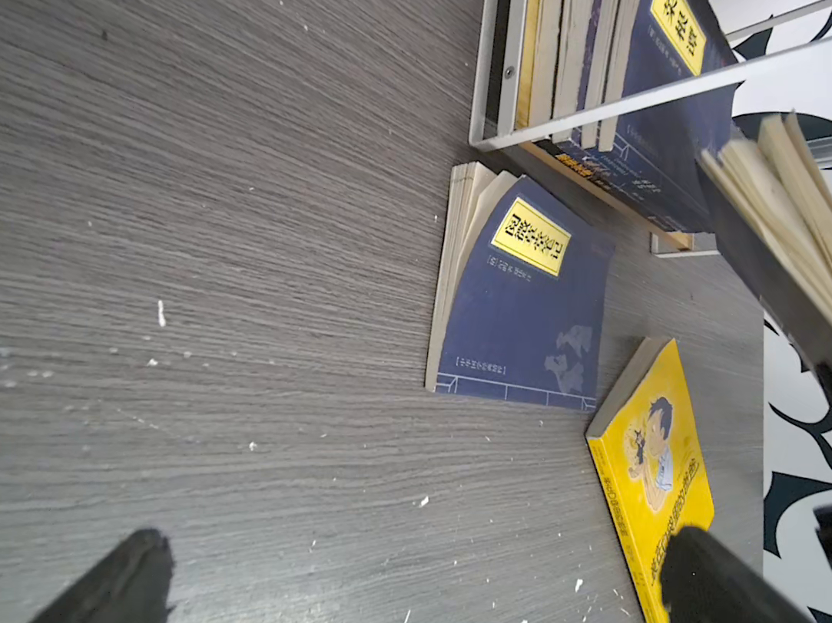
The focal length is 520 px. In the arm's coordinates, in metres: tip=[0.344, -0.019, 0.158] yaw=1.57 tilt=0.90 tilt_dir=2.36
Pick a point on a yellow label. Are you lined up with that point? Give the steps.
Yellow label: at (525, 237)
Where the gripper would land if it went straight down: (160, 442)
Error right in the image ≈ 0.206 m
Error up in the image ≈ 0.097 m
Image right, in the arm's axes = (cos(yaw), sin(yaw)) = (cos(1.57), sin(1.57)) = (0.001, 1.000)
Image up, in the arm's axes = (-sin(yaw), cos(yaw)) = (-1.000, 0.001)
Move = error right × image right + error up × image up = 0.206 × (0.001, 1.000) + 0.097 × (-1.000, 0.001) = (-0.097, 0.206) m
Goal = tip + move = (0.344, -0.019) + (-0.097, 0.206) = (0.247, 0.187) m
Length of the move = √((-0.097)² + 0.206²) = 0.228 m
Lined up (within 0.02 m)? 0.228 ≥ 0.02, so no
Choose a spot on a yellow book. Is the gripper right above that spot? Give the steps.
Yellow book: at (643, 429)
Where the gripper would land if it went straight down: (160, 442)
Error right in the image ≈ 0.397 m
Error up in the image ≈ -0.039 m (measured in the arm's xy plane; from this camera angle, the point appears above the landing spot)
Image right, in the arm's axes = (cos(yaw), sin(yaw)) = (cos(1.57), sin(1.57)) = (0.001, 1.000)
Image up, in the arm's axes = (-sin(yaw), cos(yaw)) = (-1.000, 0.001)
Move = error right × image right + error up × image up = 0.397 × (0.001, 1.000) + (-0.039) × (-1.000, 0.001) = (0.039, 0.397) m
Goal = tip + move = (0.344, -0.019) + (0.039, 0.397) = (0.383, 0.378) m
Length of the move = √(0.039² + 0.397²) = 0.399 m
Lined up (within 0.02 m)? 0.399 ≥ 0.02, so no
